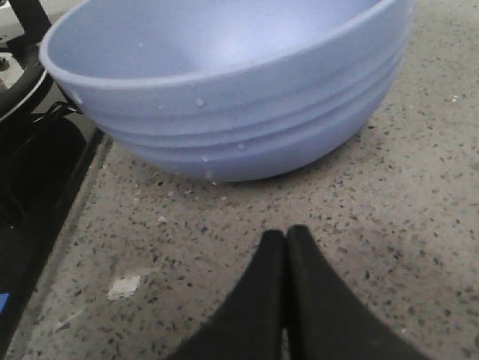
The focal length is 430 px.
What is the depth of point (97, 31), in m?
0.200
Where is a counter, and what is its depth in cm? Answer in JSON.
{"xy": [426, 205], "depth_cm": 16.4}
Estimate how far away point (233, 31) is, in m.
0.249
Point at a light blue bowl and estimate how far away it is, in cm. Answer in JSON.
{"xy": [240, 71], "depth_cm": 11.6}
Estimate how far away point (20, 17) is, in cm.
33.7
